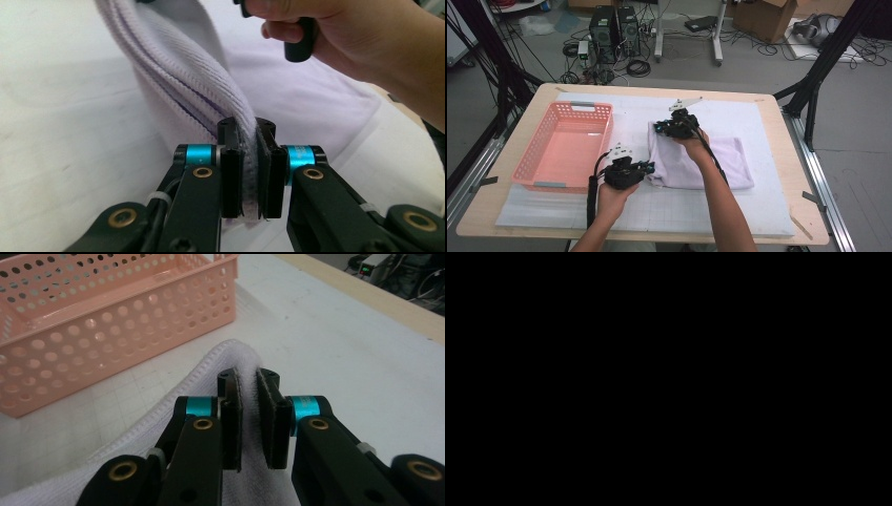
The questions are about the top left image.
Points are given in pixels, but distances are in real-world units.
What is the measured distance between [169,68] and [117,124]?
10.6 centimetres

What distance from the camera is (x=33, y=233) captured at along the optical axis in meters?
0.127

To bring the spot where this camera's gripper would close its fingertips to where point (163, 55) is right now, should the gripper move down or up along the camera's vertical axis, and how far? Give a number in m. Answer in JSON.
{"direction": "up", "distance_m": 0.041}

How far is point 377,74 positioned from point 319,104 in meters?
0.149

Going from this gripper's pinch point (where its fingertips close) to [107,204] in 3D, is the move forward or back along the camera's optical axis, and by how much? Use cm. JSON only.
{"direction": "forward", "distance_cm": 3.5}

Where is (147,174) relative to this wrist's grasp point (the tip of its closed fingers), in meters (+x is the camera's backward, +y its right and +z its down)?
(-0.057, -0.066, 0.029)

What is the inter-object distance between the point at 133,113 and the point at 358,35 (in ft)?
0.591

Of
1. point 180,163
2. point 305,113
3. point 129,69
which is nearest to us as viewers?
point 180,163

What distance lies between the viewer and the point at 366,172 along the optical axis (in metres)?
0.254

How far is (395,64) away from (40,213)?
0.797 ft

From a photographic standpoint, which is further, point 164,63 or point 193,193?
point 164,63

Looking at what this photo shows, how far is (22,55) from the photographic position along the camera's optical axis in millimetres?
202

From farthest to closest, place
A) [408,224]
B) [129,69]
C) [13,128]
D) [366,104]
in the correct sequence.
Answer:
[366,104], [129,69], [13,128], [408,224]

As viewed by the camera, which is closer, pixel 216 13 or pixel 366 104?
pixel 366 104

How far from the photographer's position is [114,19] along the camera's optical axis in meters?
0.112

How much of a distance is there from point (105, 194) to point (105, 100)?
88 millimetres

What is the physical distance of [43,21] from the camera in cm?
23.8

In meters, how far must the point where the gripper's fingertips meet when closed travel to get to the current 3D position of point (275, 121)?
0.154

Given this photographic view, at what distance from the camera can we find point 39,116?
0.171 m

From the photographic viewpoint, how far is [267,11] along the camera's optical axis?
0.468 ft

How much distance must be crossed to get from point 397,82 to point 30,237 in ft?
0.831

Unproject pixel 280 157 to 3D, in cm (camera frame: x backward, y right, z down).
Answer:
(-7.8, 2.0, 1.1)

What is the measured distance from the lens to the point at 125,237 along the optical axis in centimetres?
4.8

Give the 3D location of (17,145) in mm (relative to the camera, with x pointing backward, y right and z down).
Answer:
(-153, -139, 13)

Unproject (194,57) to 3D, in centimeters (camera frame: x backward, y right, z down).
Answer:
(-10.4, -1.3, -3.1)

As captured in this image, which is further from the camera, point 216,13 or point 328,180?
point 216,13

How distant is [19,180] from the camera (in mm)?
141
